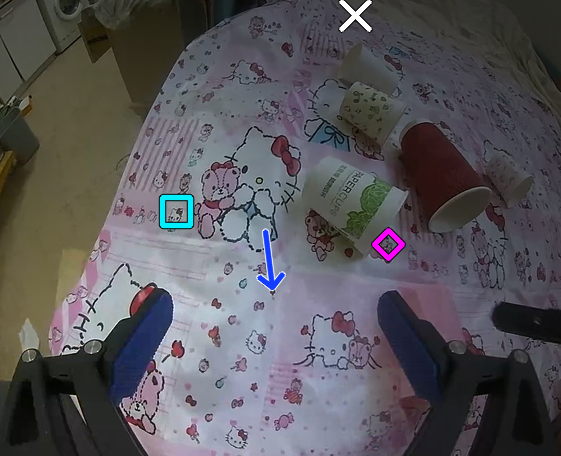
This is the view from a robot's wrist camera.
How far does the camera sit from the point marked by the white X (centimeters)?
About 53.2 centimeters.
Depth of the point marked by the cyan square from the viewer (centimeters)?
About 23.6 centimeters.
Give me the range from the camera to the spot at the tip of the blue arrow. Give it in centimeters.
About 21.7 centimeters.
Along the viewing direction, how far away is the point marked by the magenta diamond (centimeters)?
About 25.4 centimeters.
